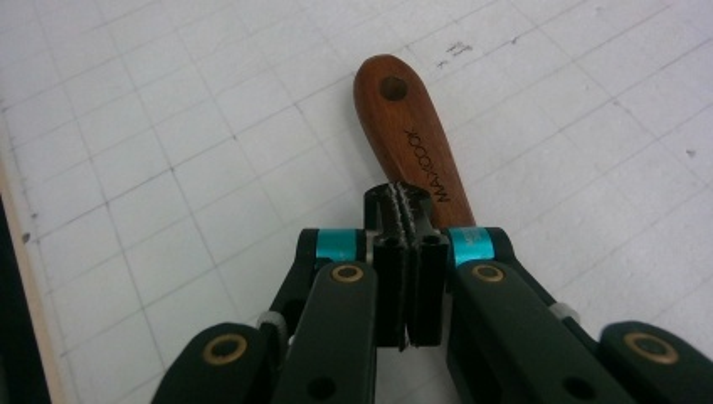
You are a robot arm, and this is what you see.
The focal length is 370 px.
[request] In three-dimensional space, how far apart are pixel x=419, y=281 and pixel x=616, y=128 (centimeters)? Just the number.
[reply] 9.5
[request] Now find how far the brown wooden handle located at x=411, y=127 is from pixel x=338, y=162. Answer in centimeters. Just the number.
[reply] 3.2
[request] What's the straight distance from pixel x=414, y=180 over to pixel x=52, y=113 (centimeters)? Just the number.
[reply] 13.6
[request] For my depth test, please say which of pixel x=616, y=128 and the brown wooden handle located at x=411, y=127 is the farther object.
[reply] pixel x=616, y=128
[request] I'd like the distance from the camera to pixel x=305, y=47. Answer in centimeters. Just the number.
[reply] 13.9
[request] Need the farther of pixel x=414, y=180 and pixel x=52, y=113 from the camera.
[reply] pixel x=52, y=113
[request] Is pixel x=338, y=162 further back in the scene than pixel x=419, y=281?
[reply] Yes
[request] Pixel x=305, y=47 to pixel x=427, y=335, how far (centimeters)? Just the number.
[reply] 11.2
